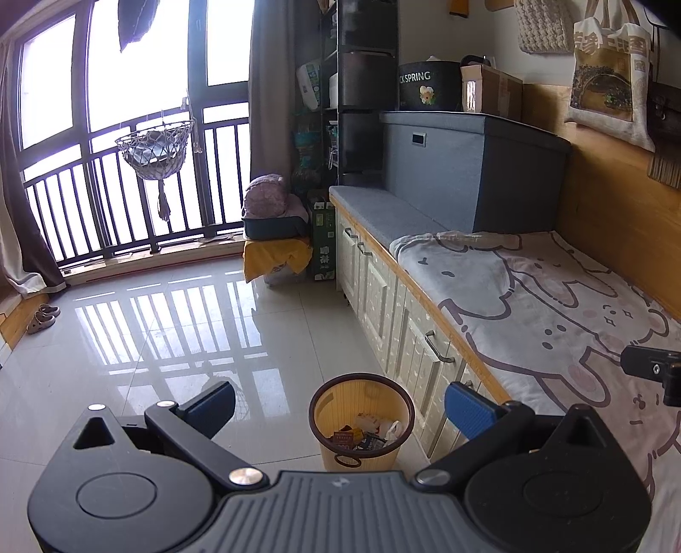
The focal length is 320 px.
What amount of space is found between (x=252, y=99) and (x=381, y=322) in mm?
1512

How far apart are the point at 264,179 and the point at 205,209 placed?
29.00 inches

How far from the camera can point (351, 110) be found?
120.5 cm

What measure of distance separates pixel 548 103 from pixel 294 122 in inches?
54.78

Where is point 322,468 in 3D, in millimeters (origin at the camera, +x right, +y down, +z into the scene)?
(-52, 456, 835)

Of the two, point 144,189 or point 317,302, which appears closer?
point 317,302

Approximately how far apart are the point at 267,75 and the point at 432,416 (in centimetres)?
188.6

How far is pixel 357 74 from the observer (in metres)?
1.112

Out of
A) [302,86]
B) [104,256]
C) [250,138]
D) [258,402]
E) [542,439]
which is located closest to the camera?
[542,439]

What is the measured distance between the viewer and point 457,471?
62 millimetres

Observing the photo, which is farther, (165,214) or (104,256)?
(104,256)

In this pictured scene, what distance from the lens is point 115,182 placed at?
163.3 cm

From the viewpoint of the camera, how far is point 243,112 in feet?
5.399

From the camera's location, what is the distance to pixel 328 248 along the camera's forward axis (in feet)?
5.373

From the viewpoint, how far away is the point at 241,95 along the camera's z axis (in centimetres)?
158.2

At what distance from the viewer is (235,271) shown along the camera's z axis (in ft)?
6.199

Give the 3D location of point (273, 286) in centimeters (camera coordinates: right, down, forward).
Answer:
(-36.7, -13.3, 172.4)

